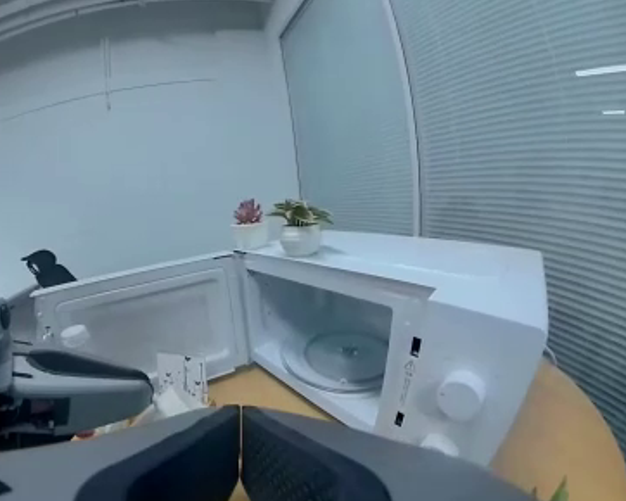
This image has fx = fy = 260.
**Please tell me the depth of the point at (40, 101) as seen from the camera.**
The point at (40, 101) lies at roughly 1199 mm from the camera.

**Estimate the camera's range to the point at (182, 260).**
The point at (182, 260) is at a depth of 405 mm.

**Which of the point at (427, 63) or the point at (142, 399) is the shorter distance from the camera?**
Of the point at (427, 63) and the point at (142, 399), nearest the camera position is the point at (142, 399).

**Does the point at (308, 432) appear closer to the camera than the point at (412, 308) in this picture? (Y/N)**
Y

**What's the distance to the point at (198, 467) from the camera position?**
The range from the camera to the point at (198, 467) is 64 mm.

